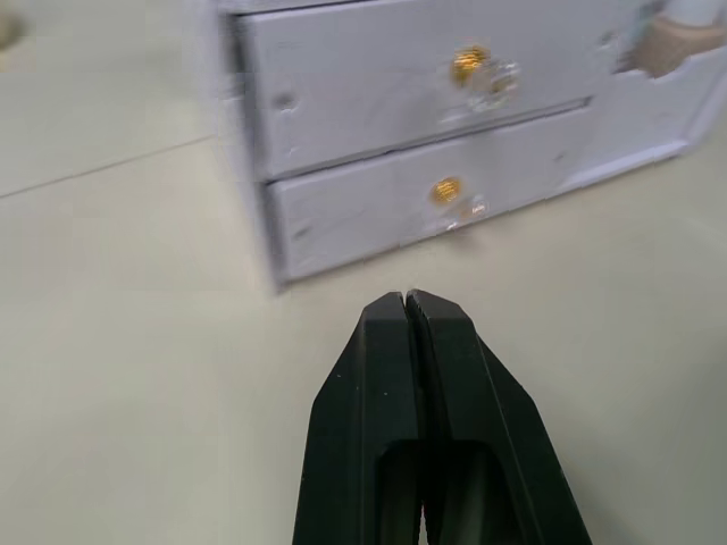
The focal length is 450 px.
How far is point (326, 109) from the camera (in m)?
0.147
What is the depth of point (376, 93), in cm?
14.8
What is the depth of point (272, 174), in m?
0.159
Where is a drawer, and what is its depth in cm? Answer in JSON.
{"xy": [354, 84], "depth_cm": 14.3}
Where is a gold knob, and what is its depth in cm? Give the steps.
Position in the image: (448, 190)
Edge pixels: (432, 198), (460, 184)
Size in pixels = √((460 - 432)² + (198 - 184)²) = 31 px
Physical size ≈ 1.4 cm
Depth = focal length × physical size / size in pixels = 450 × 1.4 / 31 = 20.3 cm
